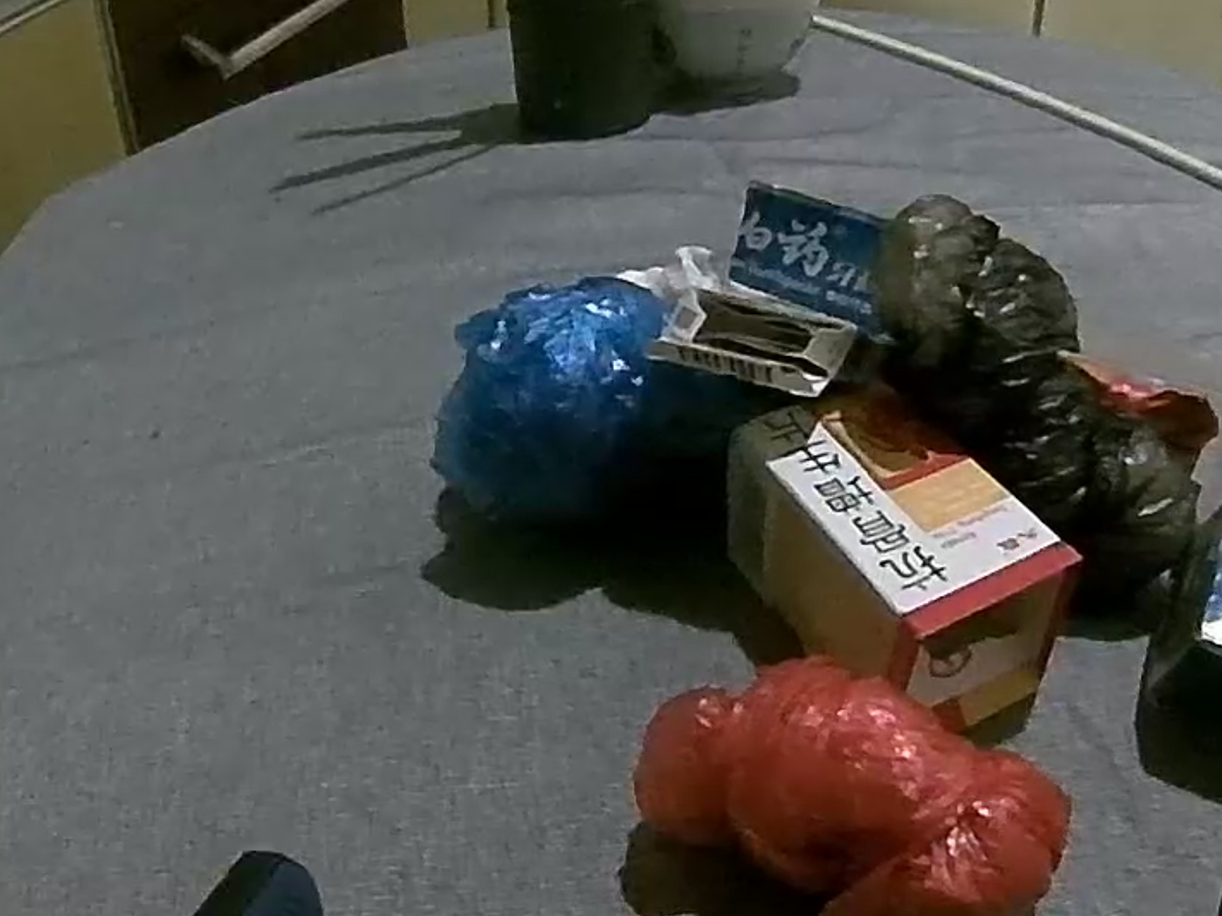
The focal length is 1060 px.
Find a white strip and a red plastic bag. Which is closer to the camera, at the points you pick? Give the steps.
White strip: at (903, 50), depth ~ 64.3 cm
Red plastic bag: at (932, 841), depth ~ 18.8 cm
Comparison: 18.8 < 64.3
Closer to the camera: red plastic bag
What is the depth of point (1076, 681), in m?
0.263
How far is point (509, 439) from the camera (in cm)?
25.8
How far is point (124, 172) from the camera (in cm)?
50.8
